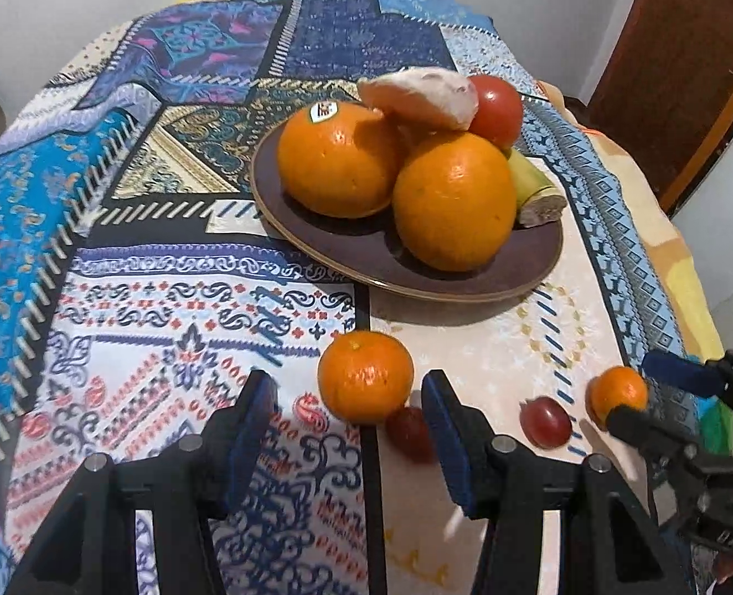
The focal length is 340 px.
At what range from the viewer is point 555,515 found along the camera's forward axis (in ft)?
0.378

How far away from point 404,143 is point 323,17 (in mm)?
381

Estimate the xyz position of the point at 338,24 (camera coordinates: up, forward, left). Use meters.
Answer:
(0.355, 0.337, 0.031)

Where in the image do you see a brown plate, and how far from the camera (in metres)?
(487, 272), 0.163 metres

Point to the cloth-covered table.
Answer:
(155, 322)

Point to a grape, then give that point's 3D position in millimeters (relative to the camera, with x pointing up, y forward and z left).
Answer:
(409, 433), at (-52, 123, -17)

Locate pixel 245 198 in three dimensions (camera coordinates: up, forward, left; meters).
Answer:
(0.056, 0.179, 0.068)

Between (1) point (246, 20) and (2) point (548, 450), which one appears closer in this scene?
(2) point (548, 450)

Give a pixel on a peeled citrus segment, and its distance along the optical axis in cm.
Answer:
[423,95], 10.4 cm

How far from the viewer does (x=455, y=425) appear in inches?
3.44

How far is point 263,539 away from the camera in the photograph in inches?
4.02

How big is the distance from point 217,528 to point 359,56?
41.8cm

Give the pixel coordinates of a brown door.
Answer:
(681,73)

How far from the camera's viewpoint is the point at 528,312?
16.8cm

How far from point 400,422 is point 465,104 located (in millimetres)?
127

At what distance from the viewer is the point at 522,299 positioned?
17.1 centimetres

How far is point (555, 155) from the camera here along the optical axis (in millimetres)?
259

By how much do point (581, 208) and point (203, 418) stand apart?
282 millimetres

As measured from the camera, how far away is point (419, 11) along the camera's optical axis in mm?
358

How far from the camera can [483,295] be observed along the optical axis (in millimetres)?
143

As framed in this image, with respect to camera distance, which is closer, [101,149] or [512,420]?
[512,420]

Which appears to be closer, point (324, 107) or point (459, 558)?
point (459, 558)
